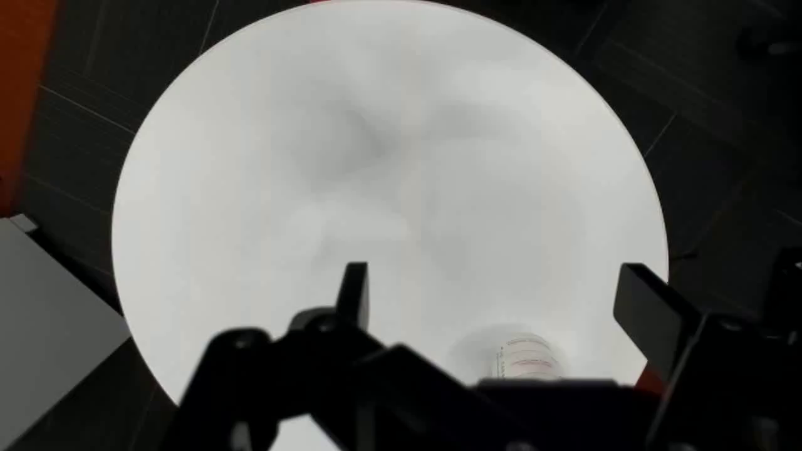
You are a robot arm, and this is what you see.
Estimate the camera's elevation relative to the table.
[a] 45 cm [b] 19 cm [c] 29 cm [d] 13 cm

a

